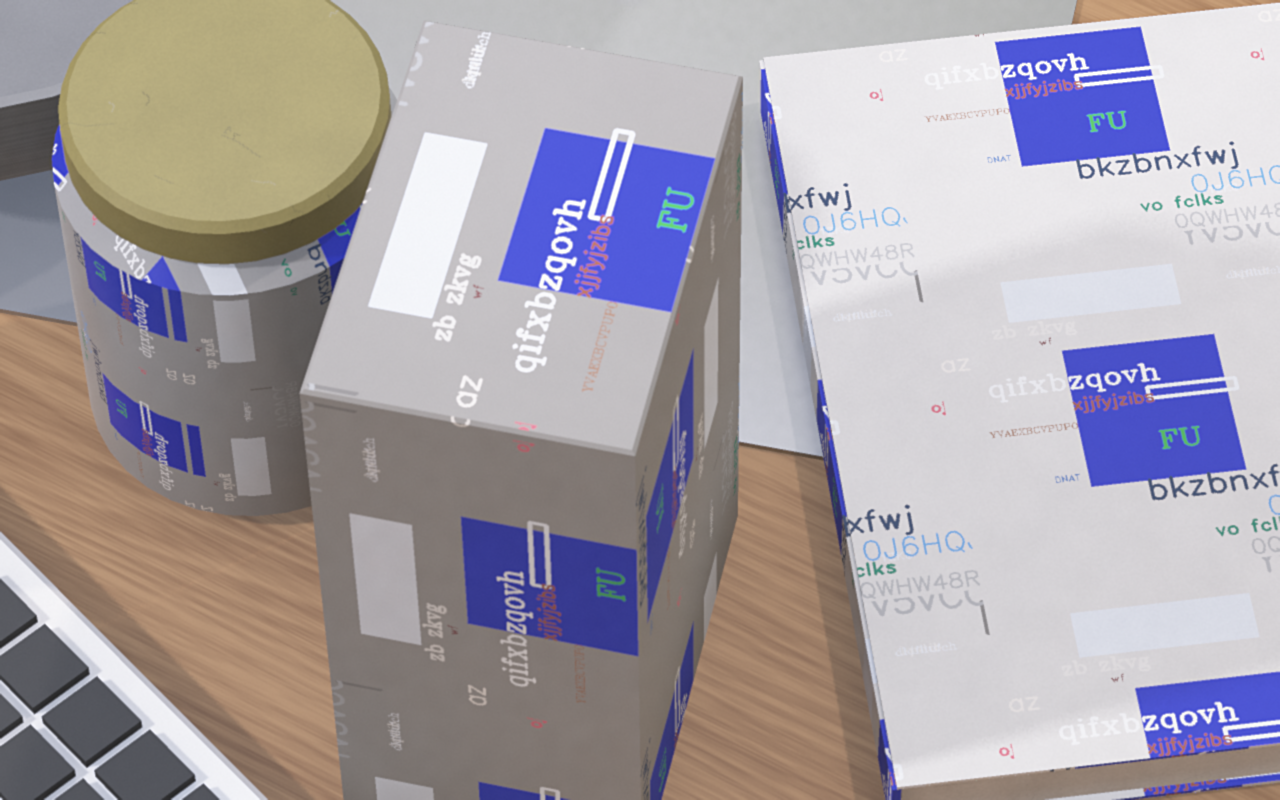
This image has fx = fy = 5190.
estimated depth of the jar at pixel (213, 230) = 112 centimeters
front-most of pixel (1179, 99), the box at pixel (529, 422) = The box at pixel (529, 422)
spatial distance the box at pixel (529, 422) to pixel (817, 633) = 18 centimeters
